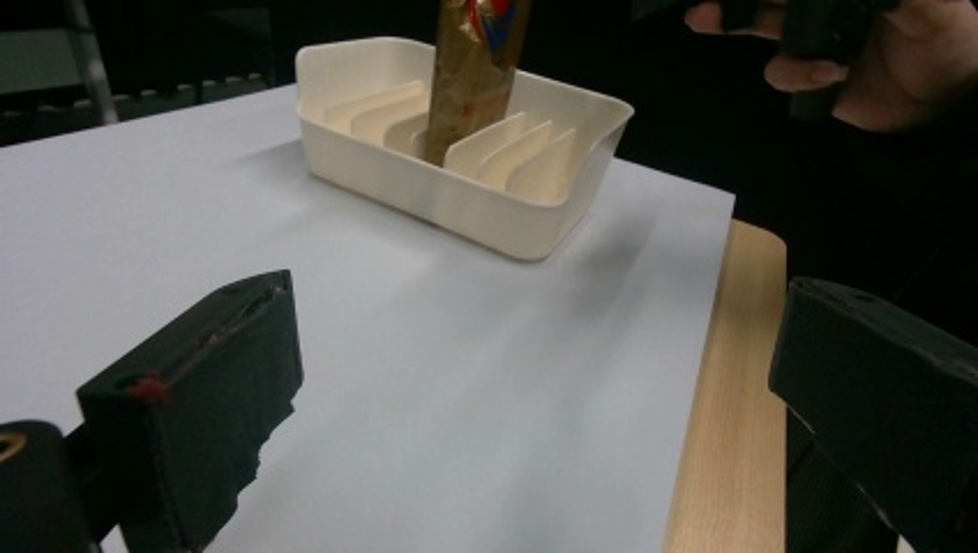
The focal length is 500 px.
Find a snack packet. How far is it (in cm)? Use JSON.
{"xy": [480, 24], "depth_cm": 30.6}
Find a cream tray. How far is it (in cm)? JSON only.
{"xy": [510, 192], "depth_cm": 32.1}
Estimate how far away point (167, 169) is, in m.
0.374
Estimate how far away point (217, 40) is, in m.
2.117
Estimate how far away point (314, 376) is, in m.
0.237
